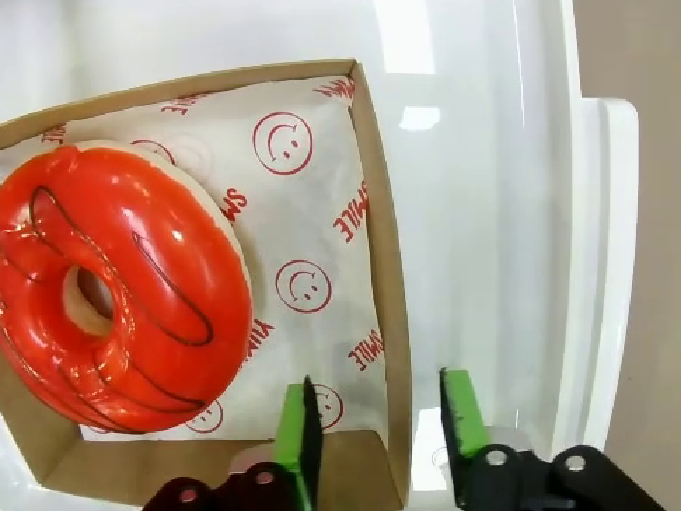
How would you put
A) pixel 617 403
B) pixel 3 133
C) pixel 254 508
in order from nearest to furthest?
pixel 254 508 → pixel 3 133 → pixel 617 403

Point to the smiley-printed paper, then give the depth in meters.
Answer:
(308, 196), 0.143 meters

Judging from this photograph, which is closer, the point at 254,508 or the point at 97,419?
the point at 254,508

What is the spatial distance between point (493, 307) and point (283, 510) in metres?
0.090

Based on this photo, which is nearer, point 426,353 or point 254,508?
point 254,508

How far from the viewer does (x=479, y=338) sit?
0.155 meters

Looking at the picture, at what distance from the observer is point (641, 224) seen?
5.80 inches

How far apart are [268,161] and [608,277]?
3.95 inches

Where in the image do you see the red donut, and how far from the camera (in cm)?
(112, 286), 12.5 cm

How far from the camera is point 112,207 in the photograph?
12.1cm

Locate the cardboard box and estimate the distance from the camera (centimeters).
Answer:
[380, 238], 13.9 centimeters

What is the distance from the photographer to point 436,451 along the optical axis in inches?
6.67

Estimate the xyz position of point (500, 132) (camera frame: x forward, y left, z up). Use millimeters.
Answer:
(135, -45, 34)

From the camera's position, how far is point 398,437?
5.85 inches

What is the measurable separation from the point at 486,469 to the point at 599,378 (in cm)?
5.8

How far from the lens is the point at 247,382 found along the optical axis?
16.3cm

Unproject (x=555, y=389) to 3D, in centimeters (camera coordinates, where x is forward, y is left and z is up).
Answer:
(14.4, -6.7, -4.1)

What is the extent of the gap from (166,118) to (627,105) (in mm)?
126

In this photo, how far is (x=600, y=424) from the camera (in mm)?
141

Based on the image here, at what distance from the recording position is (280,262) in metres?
0.149
